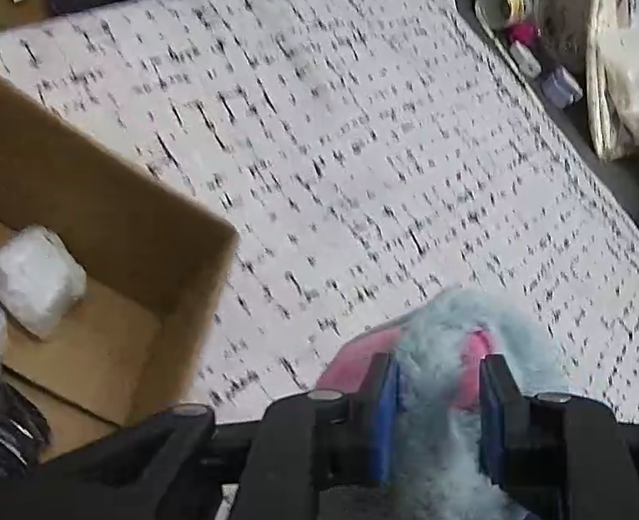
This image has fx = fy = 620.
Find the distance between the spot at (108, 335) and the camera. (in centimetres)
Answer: 29.7 cm
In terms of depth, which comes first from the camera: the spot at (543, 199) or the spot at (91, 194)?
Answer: the spot at (91, 194)
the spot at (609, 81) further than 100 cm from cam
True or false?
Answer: false
